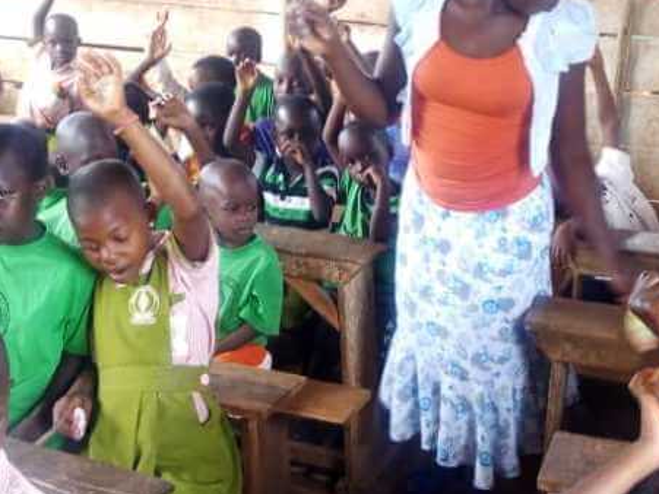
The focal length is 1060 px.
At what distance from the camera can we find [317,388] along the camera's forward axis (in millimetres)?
2916

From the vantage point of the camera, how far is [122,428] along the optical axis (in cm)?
226

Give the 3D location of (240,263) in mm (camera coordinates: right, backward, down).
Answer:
(-237, -2848, 44)

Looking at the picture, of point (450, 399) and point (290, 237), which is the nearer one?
point (450, 399)

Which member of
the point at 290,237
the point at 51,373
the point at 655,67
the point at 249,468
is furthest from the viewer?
the point at 655,67

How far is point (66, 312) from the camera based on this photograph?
7.53 ft

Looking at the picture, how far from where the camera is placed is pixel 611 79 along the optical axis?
19.0ft

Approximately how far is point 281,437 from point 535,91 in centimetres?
113

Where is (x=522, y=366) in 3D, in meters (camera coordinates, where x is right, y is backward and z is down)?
(0.49, -2.73, 0.30)

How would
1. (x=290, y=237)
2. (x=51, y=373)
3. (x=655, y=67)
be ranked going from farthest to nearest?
(x=655, y=67), (x=290, y=237), (x=51, y=373)

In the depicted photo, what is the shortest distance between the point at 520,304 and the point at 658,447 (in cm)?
129

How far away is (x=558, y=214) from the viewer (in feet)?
11.2

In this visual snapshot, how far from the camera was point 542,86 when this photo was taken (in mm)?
2360

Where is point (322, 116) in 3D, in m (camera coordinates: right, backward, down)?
(-0.03, -4.02, -0.50)

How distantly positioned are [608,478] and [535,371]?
1.45 meters

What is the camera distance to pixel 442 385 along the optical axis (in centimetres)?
277

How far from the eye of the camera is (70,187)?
7.28 ft

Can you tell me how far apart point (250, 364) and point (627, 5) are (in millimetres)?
3645

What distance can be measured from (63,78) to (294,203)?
1.93 m

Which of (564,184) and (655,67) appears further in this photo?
(655,67)

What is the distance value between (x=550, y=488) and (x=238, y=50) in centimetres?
367

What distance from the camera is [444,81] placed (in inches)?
94.1
